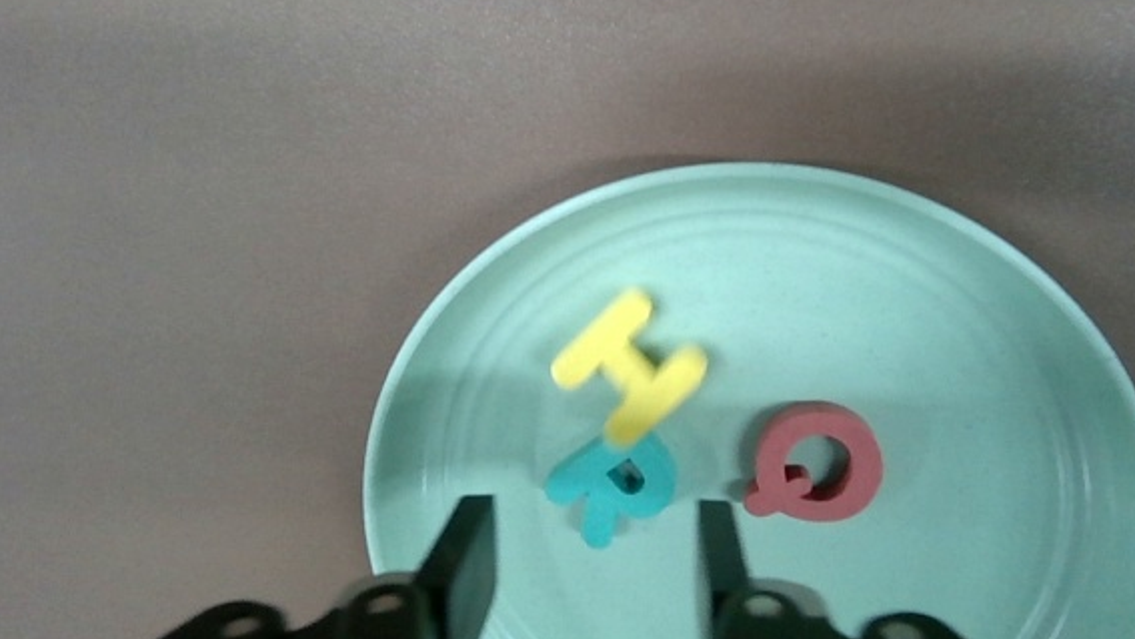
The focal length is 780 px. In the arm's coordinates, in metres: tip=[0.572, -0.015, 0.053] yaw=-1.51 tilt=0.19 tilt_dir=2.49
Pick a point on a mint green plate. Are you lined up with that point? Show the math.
Mint green plate: pixel (1037, 581)
Spot straight below the gripper: (628, 455)
Gap right in the picture ≈ 0.109 m
Gap up in the picture ≈ -0.030 m
Picture right, in the arm's axes = (cos(yaw), sin(yaw)) = (cos(-1.51), sin(-1.51)) = (0.061, -0.998)
Picture up, in the arm's axes = (-sin(yaw), cos(yaw)) = (0.998, 0.061)
Move = gap right · picture right + gap up · picture up = 0.109 · (0.061, -0.998) + (-0.030) · (0.998, 0.061) = (-0.023, -0.111) m
Target = tip + move = (0.572, -0.015) + (-0.023, -0.111) = (0.549, -0.126) m
Length of the move = √((-0.023)² + (-0.111)²) = 0.113 m
Lined up (within 0.02 m)? 0.113 ≥ 0.02, so no
